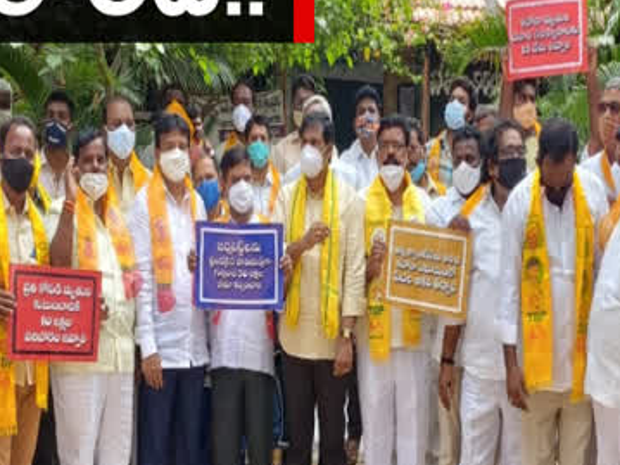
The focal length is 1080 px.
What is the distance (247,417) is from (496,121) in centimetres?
219

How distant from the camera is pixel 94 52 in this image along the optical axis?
910 cm

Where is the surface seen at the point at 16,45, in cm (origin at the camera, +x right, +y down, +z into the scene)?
(-264, -167, 983)

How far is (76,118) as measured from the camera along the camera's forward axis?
10429mm

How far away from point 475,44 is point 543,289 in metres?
6.00

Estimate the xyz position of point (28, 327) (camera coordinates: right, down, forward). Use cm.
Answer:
(-136, 46, 518)

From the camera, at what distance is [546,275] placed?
522cm

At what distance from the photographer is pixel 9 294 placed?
5181 mm

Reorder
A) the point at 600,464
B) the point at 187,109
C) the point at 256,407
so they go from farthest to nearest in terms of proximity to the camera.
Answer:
the point at 187,109, the point at 256,407, the point at 600,464

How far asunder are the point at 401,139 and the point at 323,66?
6.91 meters

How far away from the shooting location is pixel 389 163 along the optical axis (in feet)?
20.2

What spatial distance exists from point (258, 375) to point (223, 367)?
20cm

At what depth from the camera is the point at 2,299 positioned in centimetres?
516

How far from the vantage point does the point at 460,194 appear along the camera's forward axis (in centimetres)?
634

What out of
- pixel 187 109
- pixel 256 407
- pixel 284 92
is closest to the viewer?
pixel 256 407

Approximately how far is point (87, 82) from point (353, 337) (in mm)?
5380

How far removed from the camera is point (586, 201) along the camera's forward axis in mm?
5234

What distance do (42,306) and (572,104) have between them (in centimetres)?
591

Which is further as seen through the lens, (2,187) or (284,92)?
(284,92)

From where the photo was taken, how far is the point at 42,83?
10.0 m

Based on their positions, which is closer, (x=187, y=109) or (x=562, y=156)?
(x=562, y=156)

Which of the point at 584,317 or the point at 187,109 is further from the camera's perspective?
the point at 187,109

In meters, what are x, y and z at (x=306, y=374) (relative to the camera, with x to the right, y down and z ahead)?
(-0.02, 0.79, 5.96)
